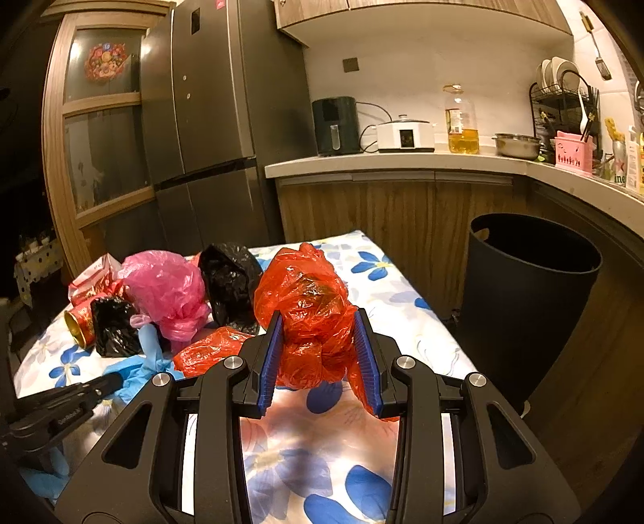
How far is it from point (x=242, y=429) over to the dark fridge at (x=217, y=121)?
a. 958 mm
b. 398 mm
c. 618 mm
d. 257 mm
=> a.
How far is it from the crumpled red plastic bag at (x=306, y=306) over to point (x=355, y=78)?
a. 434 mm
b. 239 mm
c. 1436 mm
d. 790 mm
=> c.
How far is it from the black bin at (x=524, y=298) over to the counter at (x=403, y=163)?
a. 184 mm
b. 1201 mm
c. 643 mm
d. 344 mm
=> c.
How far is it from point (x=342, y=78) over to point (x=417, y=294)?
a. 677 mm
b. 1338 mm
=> b.
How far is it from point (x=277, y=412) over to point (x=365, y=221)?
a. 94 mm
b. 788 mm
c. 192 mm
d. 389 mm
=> b.
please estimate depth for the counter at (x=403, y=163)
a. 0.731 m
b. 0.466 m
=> a.
